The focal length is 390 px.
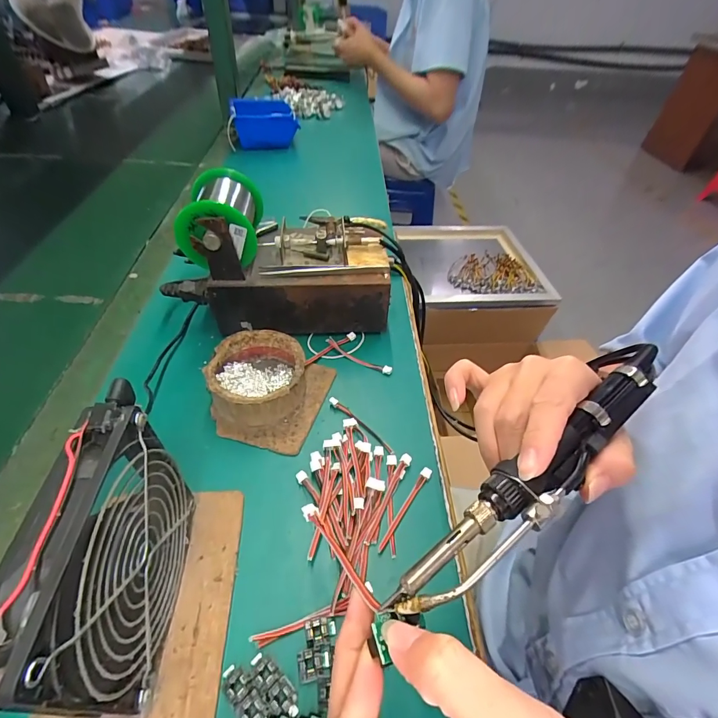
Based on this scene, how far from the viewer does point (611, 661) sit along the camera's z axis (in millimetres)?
197

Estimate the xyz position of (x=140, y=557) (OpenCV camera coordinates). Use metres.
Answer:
(-0.115, 0.104, 0.205)

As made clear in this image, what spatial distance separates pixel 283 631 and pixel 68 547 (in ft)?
0.462

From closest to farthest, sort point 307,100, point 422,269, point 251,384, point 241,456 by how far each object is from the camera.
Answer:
1. point 241,456
2. point 251,384
3. point 307,100
4. point 422,269

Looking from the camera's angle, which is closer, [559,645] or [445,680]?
[445,680]

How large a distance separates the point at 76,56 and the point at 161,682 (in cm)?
143.2

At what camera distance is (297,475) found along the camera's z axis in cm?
30.8

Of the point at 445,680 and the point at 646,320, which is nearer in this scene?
the point at 445,680

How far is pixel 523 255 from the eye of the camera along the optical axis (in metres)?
1.295

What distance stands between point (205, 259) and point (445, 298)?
823mm

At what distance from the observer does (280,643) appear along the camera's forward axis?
236 millimetres

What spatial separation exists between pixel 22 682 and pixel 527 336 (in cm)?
122.0

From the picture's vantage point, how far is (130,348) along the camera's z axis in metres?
0.397

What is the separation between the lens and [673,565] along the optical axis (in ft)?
0.623

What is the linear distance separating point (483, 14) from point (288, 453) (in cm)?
127.1

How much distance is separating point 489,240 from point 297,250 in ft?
3.659

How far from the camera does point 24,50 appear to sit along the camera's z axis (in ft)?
3.311

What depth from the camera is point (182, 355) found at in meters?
0.398

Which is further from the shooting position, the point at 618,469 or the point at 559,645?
the point at 559,645

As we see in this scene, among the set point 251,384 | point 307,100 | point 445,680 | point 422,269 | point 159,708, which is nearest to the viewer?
point 445,680

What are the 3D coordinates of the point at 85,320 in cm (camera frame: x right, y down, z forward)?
(-32.7, -4.6, 46.4)

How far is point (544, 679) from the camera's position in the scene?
0.818ft

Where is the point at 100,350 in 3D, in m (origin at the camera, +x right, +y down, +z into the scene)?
(-0.261, -0.009, 0.393)
